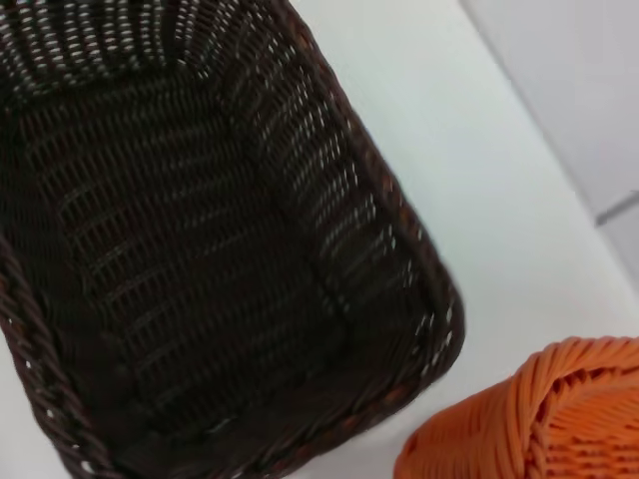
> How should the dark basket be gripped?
By its braided rim
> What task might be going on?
Unclear, perhaps placing items in baskets
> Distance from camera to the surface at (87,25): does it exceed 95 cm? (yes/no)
no
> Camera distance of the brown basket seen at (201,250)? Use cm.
38.4 cm
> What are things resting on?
They are resting on a plain white surface.
